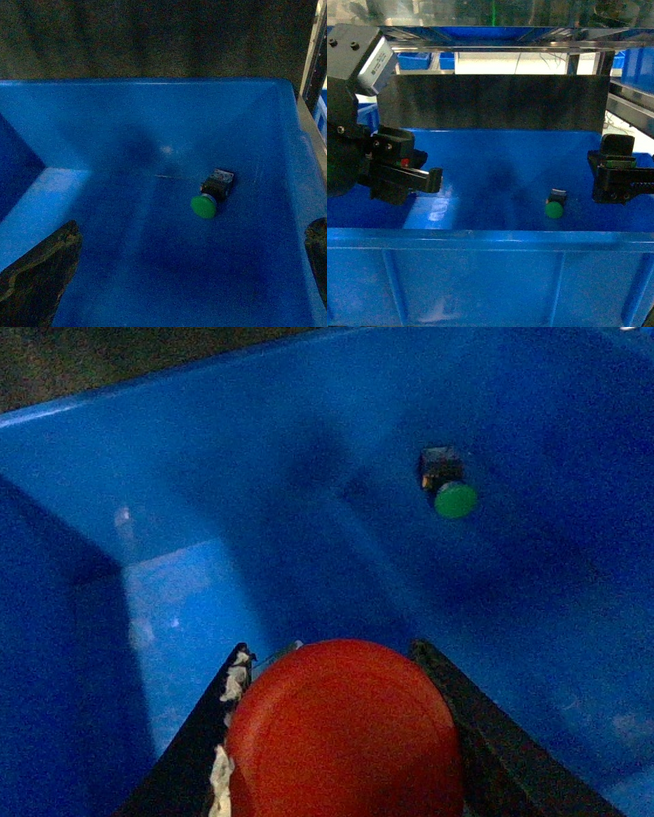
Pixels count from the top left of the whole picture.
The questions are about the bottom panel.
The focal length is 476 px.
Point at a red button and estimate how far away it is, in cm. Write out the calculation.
Pixel: (344, 736)
Endpoints: (228, 731), (457, 731)
Apparent size = 457 − 228 = 229 px
True size ≈ 3.6 cm
Depth = focal length × true size / apparent size = 476 × 3.6 / 229 = 7.5 cm
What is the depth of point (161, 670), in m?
0.355
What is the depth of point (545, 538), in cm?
41.1
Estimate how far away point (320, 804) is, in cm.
6.7
